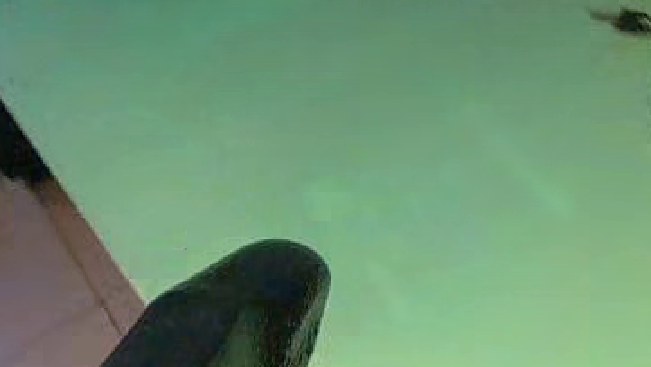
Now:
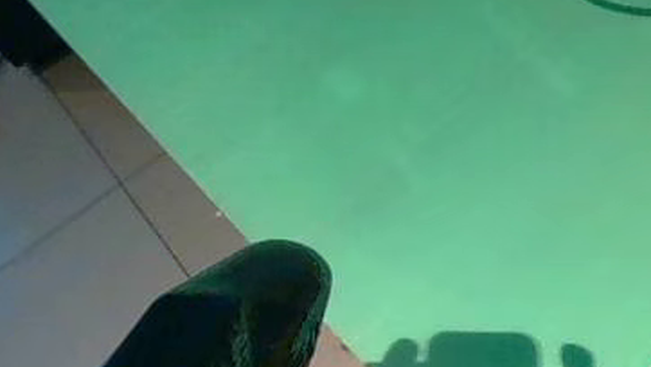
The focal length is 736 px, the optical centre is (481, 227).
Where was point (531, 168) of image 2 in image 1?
[527, 284]
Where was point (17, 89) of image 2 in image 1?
[8, 202]
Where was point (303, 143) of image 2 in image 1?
hidden
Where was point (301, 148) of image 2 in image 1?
hidden
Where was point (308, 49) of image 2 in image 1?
[294, 154]
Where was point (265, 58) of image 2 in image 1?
[247, 162]
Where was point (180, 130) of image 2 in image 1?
[148, 233]
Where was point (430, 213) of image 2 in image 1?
[414, 331]
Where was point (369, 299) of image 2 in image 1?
out of view
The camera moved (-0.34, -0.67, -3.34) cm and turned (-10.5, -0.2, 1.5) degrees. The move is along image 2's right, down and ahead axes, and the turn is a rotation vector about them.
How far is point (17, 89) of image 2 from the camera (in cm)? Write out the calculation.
Match in image 1: (8, 202)
Lens distortion: small
Without the rotation = (8, 202) rotated by (10.5, 0.2, -1.5) degrees = (-1, 78)
Disparity in x = -1 − 17 = -18 px
Pixels from centre = -1 − 481 = -482 px
Depth = (focal length × move right − pixels from centre × move ahead) ÷ disparity = (736 × (-0.34) − (-482) × (-3.34)) ÷ (-18) = (-250.24 − 1609.88) ÷ (-18) = -1860.12 ÷ (-18) = 103.3 cm
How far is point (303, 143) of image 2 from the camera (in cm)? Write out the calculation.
Match in image 1: hidden, so can't triangulate
Depth by eye ≈ 38.1 cm
